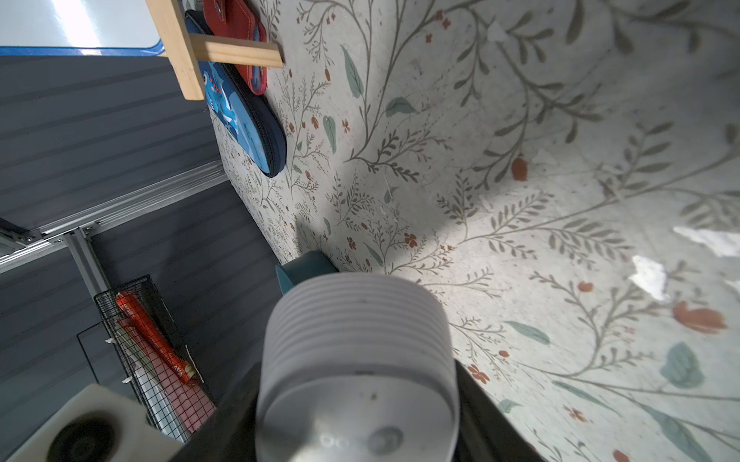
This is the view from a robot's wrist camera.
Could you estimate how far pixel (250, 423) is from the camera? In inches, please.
2.9 in
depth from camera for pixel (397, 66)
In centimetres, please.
15.1 cm
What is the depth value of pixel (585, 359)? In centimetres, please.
14.0 cm
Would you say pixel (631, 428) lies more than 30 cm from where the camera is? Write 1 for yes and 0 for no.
0
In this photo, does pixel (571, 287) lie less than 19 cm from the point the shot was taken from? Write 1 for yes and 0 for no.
1
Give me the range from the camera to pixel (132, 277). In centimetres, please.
65.4 cm
